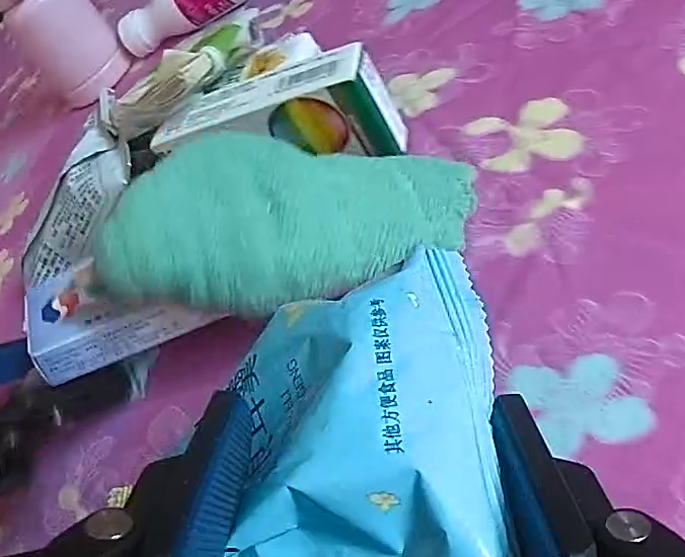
Looking through the camera, the spot at (470, 508) is about 8.9 cm away.
Looking through the camera, the spot at (587, 303) is about 18.9 cm away.
Looking through the camera, the spot at (275, 549) is about 9.6 cm away.
Looking through the camera, the spot at (516, 117) is about 25.0 cm away.
Looking through the camera, the spot at (657, 102) is about 21.9 cm away.
Looking through the camera, the spot at (582, 79) is about 24.5 cm away.
In this image, the depth of the spot at (677, 346) is roughly 16.6 cm.
